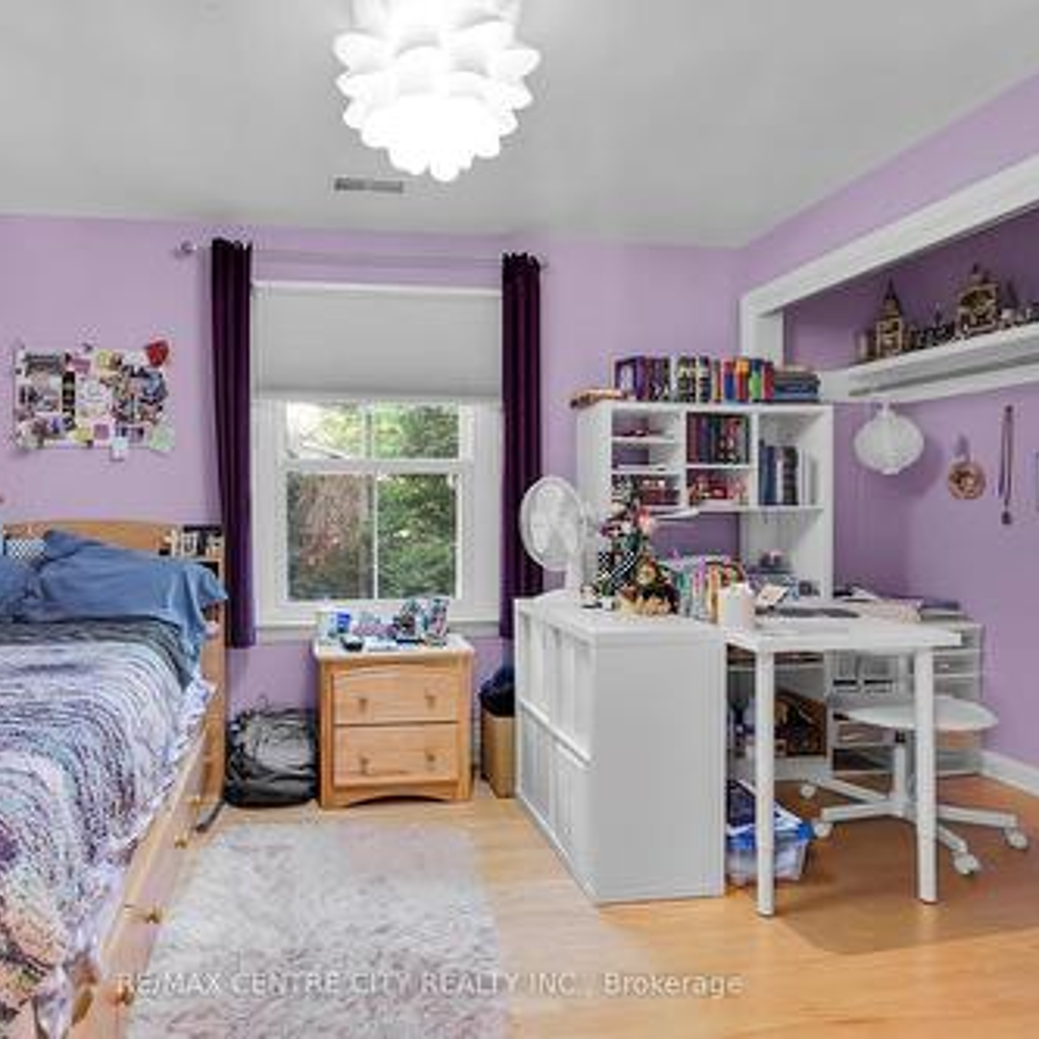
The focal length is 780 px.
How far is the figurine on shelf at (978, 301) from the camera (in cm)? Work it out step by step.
Opposite edges: (976, 265), (976, 335)
Physical size ≈ 29.9 cm
Apparent size = 335 − 265 = 70 px
Depth = focal length × physical size / apparent size = 780 × 29.9 / 70 = 333.2 cm
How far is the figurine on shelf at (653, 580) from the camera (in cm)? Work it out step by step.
Opposite edges: (648, 553), (648, 615)
Physical size ≈ 21.4 cm
Apparent size = 615 − 553 = 62 px
Depth = focal length × physical size / apparent size = 780 × 21.4 / 62 = 269.2 cm
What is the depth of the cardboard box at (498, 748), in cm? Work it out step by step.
Opposite edges: (498, 715), (498, 797)
Physical size ≈ 34.7 cm
Apparent size = 797 − 715 = 82 px
Depth = focal length × physical size / apparent size = 780 × 34.7 / 82 = 330.1 cm
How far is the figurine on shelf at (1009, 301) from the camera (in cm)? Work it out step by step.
Opposite edges: (1007, 280), (1006, 327)
Physical size ≈ 19.6 cm
Apparent size = √((1007 − 1006)² + (327 − 280)²) = 47 px
Depth = focal length × physical size / apparent size = 780 × 19.6 / 47 = 325.3 cm
